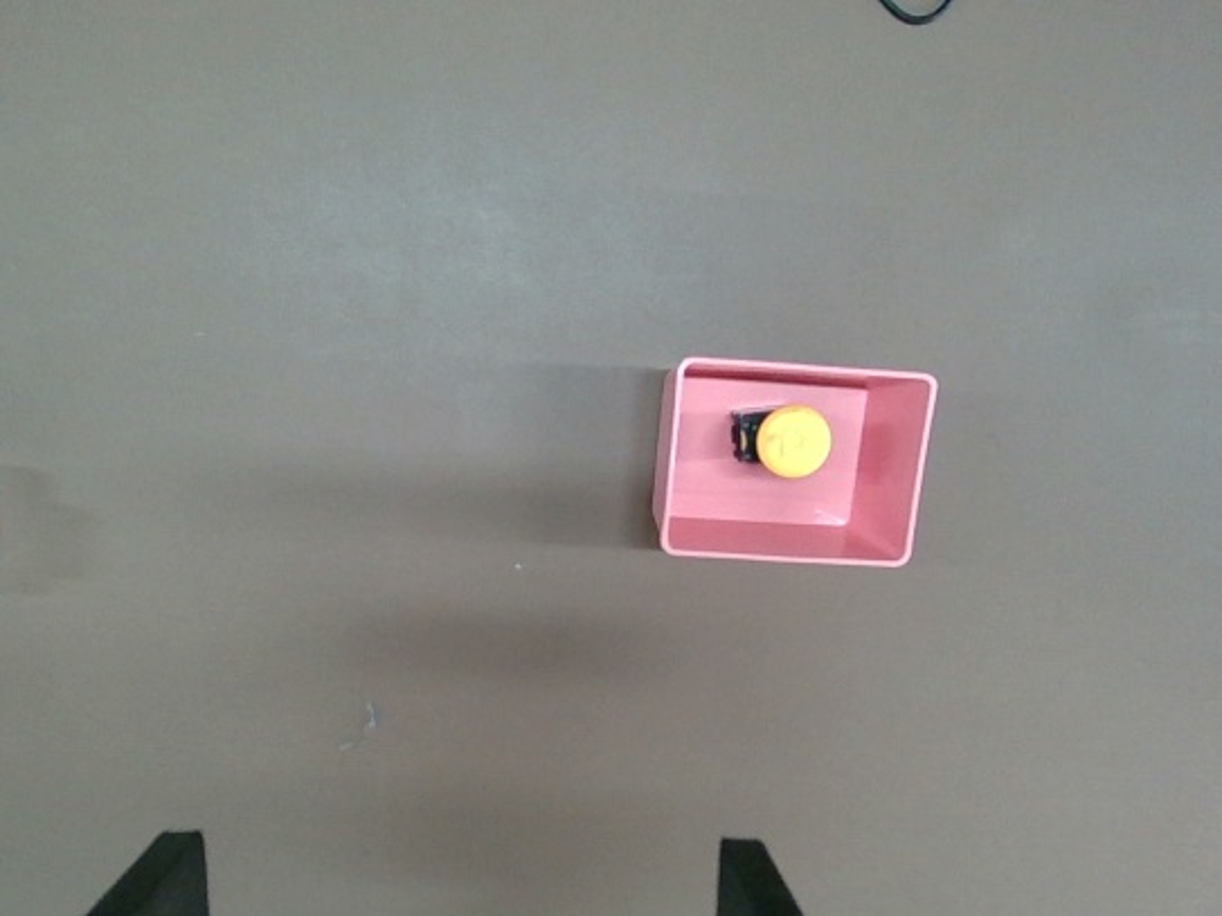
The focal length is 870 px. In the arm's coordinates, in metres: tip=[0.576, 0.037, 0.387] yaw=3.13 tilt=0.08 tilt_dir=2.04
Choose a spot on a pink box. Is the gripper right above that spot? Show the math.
Pink box: at (719, 507)
Spot straight below the gripper: (481, 523)
Gap right in the picture ≈ 0.152 m
Gap up in the picture ≈ 0.008 m
Picture right, in the arm's axes = (cos(yaw), sin(yaw)) = (cos(3.13), sin(3.13)) = (-1.000, 0.012)
Picture up, in the arm's axes = (-sin(yaw), cos(yaw)) = (-0.012, -1.000)
Move = gap right × picture right + gap up × picture up = 0.152 × (-1.000, 0.012) + 0.008 × (-0.012, -1.000) = (-0.152, -0.006) m
Target = tip + move = (0.576, 0.037) + (-0.152, -0.006) = (0.424, 0.031) m
Distance to move = √((-0.152)² + (-0.006)²) = 0.152 m
Lined up (within 0.02 m)? 0.152 ≥ 0.02, so no
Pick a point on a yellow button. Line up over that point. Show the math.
Yellow button: at (795, 437)
Spot straight below the gripper: (481, 523)
Gap right in the picture ≈ 0.168 m
Gap up in the picture ≈ 0.058 m
Picture right, in the arm's axes = (cos(yaw), sin(yaw)) = (cos(3.13), sin(3.13)) = (-1.000, 0.012)
Picture up, in the arm's axes = (-sin(yaw), cos(yaw)) = (-0.012, -1.000)
Move = gap right × picture right + gap up × picture up = 0.168 × (-1.000, 0.012) + 0.058 × (-0.012, -1.000) = (-0.169, -0.056) m
Target = tip + move = (0.576, 0.037) + (-0.169, -0.056) = (0.407, -0.019) m
Distance to move = √((-0.169)² + (-0.056)²) = 0.178 m
Lined up already (within 0.02 m)? 0.178 ≥ 0.02, so no
